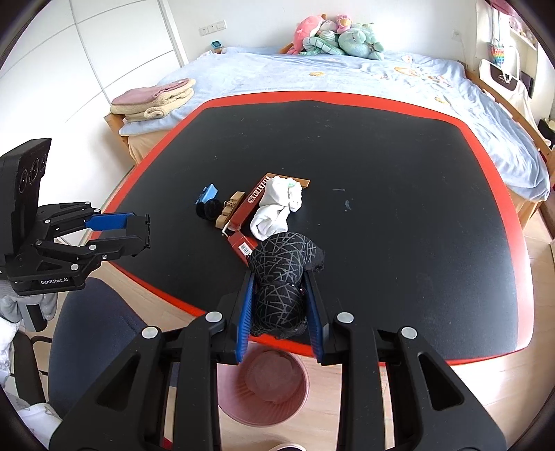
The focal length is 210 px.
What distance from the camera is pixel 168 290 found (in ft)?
0.688

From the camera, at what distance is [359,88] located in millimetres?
585

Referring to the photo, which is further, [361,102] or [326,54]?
[326,54]

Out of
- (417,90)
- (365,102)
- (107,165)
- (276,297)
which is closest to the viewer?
(276,297)

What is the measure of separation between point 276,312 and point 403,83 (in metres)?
0.971

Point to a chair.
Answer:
(94, 333)

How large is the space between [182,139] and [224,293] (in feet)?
1.200

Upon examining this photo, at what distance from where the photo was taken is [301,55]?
98.0 centimetres

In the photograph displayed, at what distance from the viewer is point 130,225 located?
173 millimetres

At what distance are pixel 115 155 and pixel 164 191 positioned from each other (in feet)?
4.345

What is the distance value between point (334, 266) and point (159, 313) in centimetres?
75.9

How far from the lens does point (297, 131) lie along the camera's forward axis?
1.127 ft

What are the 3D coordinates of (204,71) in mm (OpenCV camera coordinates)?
(-373, -793, 848)

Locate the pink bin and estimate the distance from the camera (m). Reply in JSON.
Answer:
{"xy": [265, 392], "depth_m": 0.457}

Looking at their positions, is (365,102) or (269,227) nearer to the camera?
(269,227)

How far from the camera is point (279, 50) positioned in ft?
3.749

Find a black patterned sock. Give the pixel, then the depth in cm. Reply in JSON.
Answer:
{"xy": [283, 274], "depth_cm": 10.2}

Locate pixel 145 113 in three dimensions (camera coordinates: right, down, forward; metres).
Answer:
(-0.524, -0.443, 0.647)

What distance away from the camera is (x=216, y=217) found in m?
0.251

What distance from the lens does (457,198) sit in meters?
0.213
